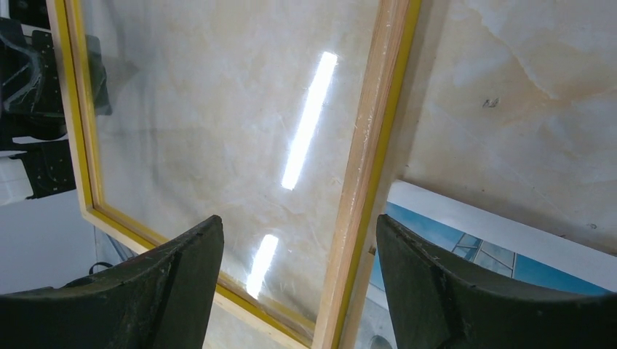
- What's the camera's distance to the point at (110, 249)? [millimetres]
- Approx. 657 millimetres
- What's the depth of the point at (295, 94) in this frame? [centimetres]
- Approx. 22.6 centimetres
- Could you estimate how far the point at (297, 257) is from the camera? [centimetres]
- Approx. 26.1 centimetres
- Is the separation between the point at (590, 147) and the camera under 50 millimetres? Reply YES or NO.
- NO
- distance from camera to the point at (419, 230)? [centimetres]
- Approx. 17.9 centimetres
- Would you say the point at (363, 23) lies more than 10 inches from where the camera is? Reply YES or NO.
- NO
